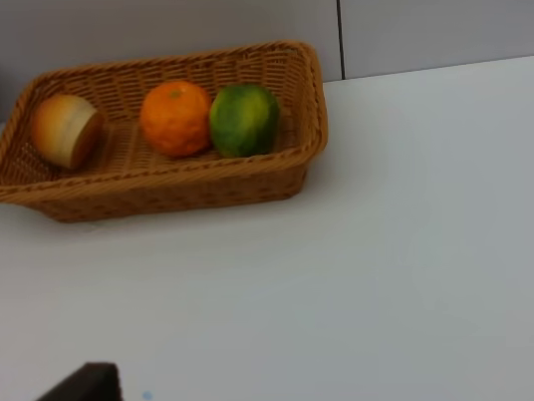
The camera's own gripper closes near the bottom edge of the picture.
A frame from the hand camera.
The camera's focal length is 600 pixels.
Q1. Is the tan basket @ (164, 186) left or right of the gripper, and by how much?
[1] 13 cm to the right
[2] 13 cm to the left
A1. [2]

Q2. Looking at this photo, what's the depth of the tan basket @ (164, 186)?
[1] 13 cm
[2] 50 cm
[3] 26 cm
A2. [2]

